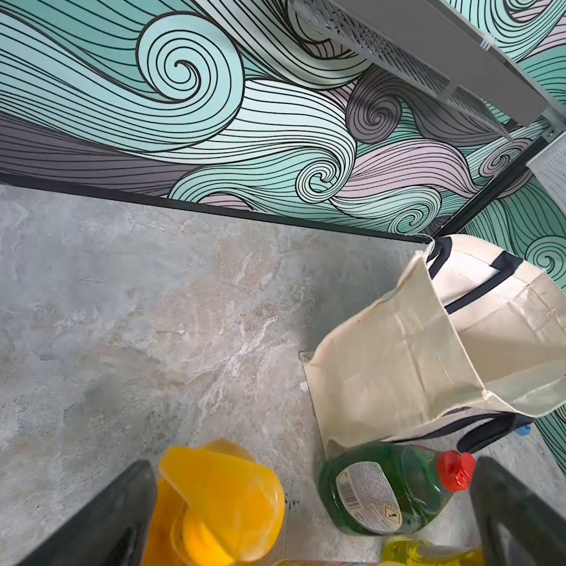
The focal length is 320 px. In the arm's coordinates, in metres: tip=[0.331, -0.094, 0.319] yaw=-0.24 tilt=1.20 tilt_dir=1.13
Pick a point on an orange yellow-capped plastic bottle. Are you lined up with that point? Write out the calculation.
Orange yellow-capped plastic bottle: at (219, 508)
Where the gripper would land if lowered vertically: (260, 492)
Error right in the image ≈ -0.015 m
Error up in the image ≈ -0.006 m
Image right, in the arm's axes = (cos(yaw), sin(yaw)) = (cos(-0.24), sin(-0.24)) = (0.971, -0.238)
Image up, in the arm's axes = (-sin(yaw), cos(yaw)) = (0.238, 0.971)
Move = error right × image right + error up × image up = -0.015 × (0.971, -0.238) + (-0.006) × (0.238, 0.971) = (-0.016, -0.002) m
Target = tip + move = (0.331, -0.094) + (-0.016, -0.002) = (0.315, -0.096) m
Length of the move = √((-0.016)² + (-0.002)²) = 0.016 m
Lined up (within 0.02 m)? 0.016 < 0.02, so yes
